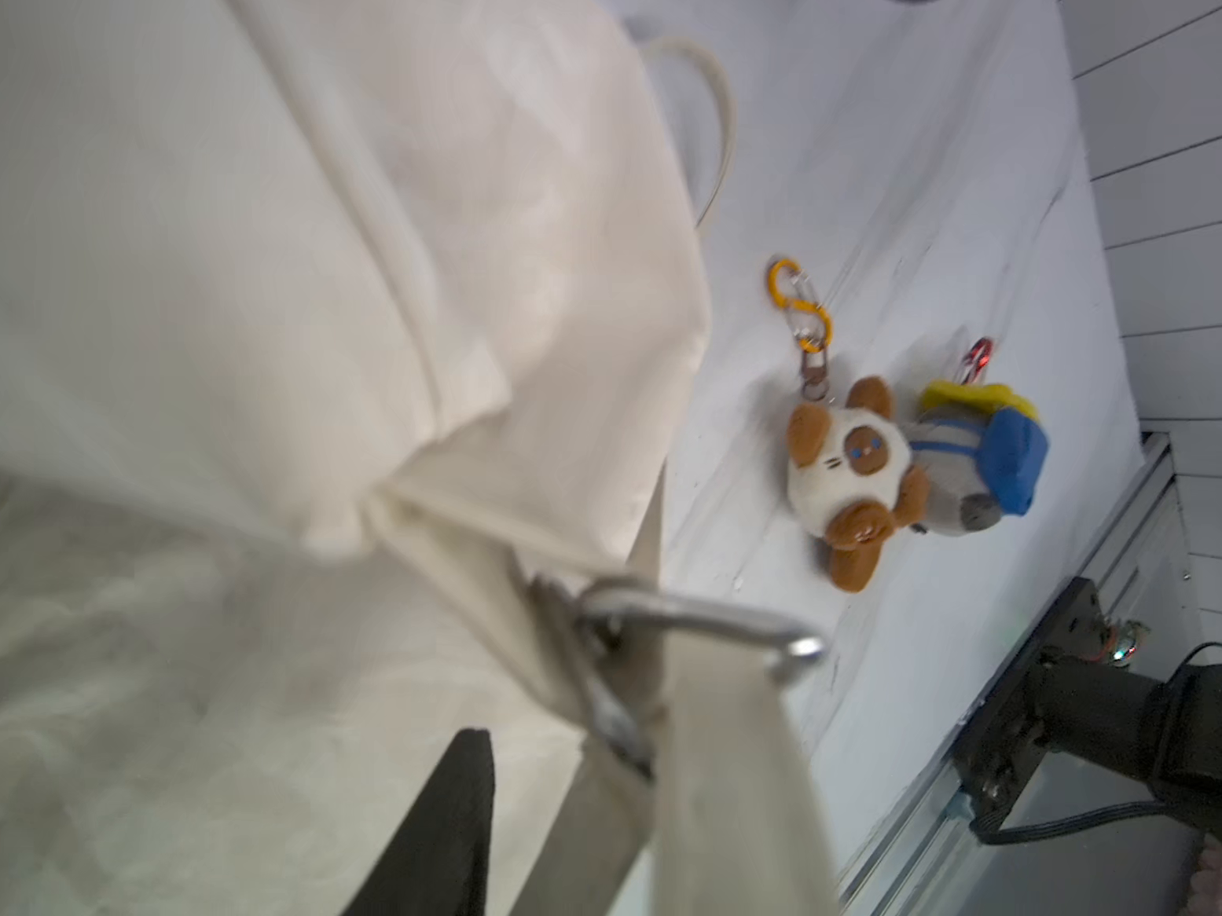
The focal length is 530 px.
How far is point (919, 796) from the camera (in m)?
0.335
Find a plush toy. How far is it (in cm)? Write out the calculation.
Pixel: (859, 489)
Opposite edges: (795, 512), (912, 463)
Size in pixels = sqrt((912 - 795)^2 + (512 - 463)^2) = 127 px
Physical size ≈ 6.1 cm
Distance = focal length * physical size / size in pixels = 530 * 6.1 / 127 = 25.5 cm
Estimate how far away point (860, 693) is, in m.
0.306
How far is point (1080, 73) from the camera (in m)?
0.430
